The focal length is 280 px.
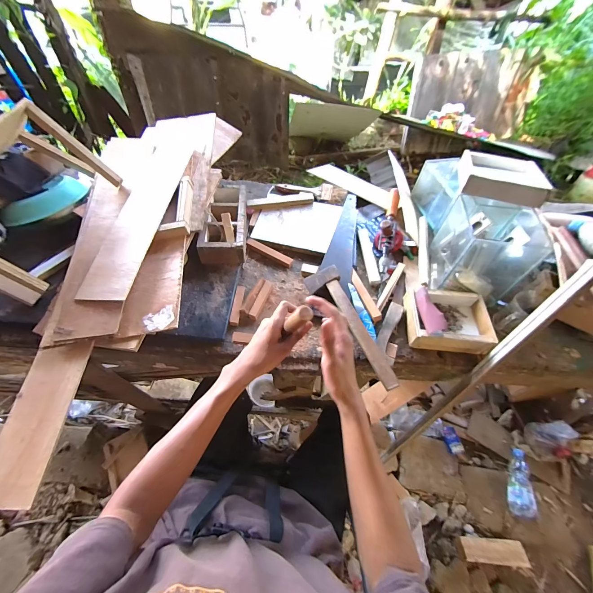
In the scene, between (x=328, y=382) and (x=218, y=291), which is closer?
(x=328, y=382)

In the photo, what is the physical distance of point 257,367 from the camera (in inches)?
16.89

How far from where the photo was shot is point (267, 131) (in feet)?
7.50

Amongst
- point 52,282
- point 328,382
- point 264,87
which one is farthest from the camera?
point 264,87

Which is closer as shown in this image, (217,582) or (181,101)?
(217,582)

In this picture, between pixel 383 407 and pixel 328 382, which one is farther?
pixel 383 407

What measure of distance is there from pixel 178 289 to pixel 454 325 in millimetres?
615

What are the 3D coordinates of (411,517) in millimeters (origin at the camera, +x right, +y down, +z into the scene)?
(416, 799, 1006)

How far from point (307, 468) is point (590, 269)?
0.66 m

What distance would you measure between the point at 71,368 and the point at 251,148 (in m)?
2.46

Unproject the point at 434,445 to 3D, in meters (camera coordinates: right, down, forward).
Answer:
(0.583, 0.631, 1.176)

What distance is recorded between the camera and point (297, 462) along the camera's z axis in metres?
0.67

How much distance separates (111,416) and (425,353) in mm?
1407

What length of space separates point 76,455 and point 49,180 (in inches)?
41.02

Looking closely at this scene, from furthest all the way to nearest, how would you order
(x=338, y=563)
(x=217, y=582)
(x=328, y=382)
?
(x=338, y=563) → (x=328, y=382) → (x=217, y=582)

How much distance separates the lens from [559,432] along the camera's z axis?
1167 mm

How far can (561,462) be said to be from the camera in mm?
1163

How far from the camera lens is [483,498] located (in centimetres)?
110.4

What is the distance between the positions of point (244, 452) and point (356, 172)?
7.386 feet

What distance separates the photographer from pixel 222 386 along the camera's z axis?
1.370ft

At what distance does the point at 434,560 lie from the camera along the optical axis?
3.196ft

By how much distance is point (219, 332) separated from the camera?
1.980ft

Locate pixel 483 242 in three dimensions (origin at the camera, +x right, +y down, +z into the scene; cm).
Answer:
(44.1, -12.7, 65.8)
